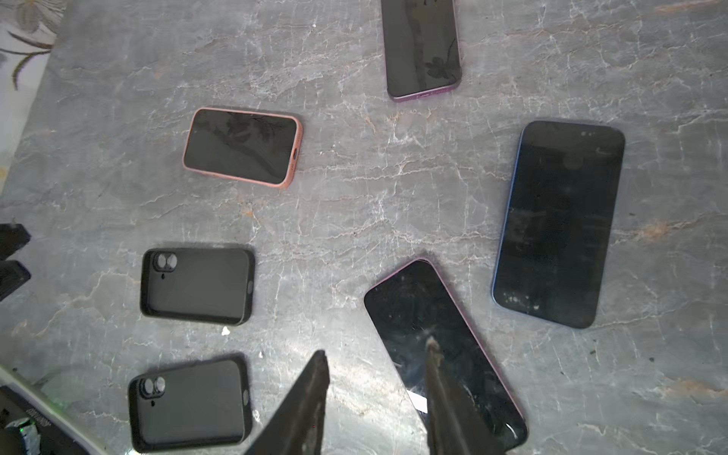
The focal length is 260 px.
### Which should be considered farther from the gripper's fingertips, the pink case at (284, 184) or the black case at (206, 291)?
The black case.

### If the gripper travels 60 cm the way it's pointing, do its fingertips pass the point level with the purple-edged phone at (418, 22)?
Yes.

### Determine if the purple-edged phone sits right or left of the black case at (206, 291) in the picture.
Right.

### Which way does the pink case at (284, 184) have to go in the picture to reach the purple-edged phone? Up or down?
Up.

